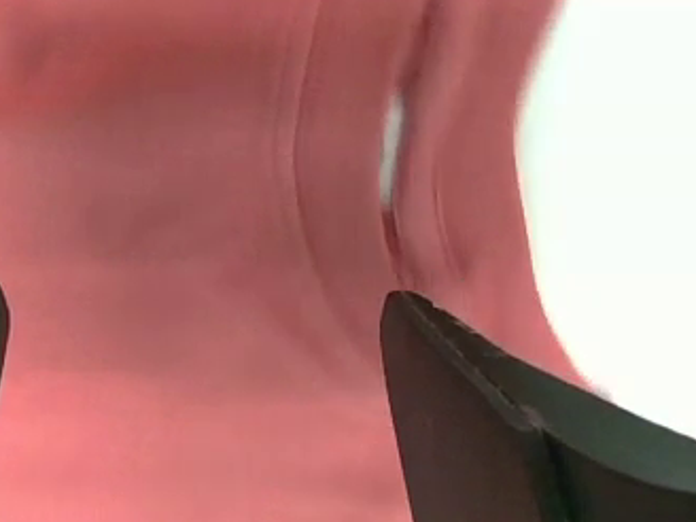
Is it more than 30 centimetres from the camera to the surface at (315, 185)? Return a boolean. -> false
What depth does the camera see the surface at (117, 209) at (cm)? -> 17.3 centimetres
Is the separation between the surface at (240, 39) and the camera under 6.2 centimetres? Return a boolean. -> false
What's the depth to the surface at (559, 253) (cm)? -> 19.5 centimetres
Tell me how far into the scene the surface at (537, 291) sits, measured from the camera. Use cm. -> 20.1 centimetres
